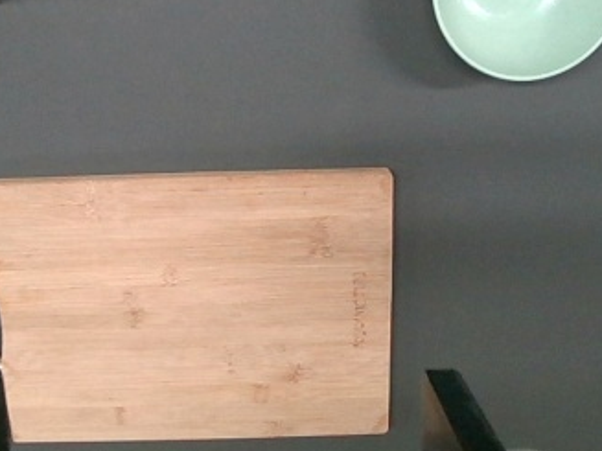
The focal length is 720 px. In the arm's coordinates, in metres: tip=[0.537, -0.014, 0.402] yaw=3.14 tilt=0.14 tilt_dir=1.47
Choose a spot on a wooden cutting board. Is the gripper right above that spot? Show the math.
Wooden cutting board: at (179, 306)
Spot straight below the gripper: (254, 111)
Error right in the picture ≈ -0.066 m
Error up in the picture ≈ -0.160 m
Picture right, in the arm's axes = (cos(yaw), sin(yaw)) = (cos(3.14), sin(3.14)) = (-1.000, 0.002)
Picture up, in the arm's axes = (-sin(yaw), cos(yaw)) = (-0.002, -1.000)
Move = error right × picture right + error up × picture up = -0.066 × (-1.000, 0.002) + (-0.160) × (-0.002, -1.000) = (0.066, 0.160) m
Target = tip + move = (0.537, -0.014) + (0.066, 0.160) = (0.603, 0.146) m
Length of the move = √(0.066² + 0.160²) = 0.173 m
Lined up (within 0.02 m)? 0.173 ≥ 0.02, so no
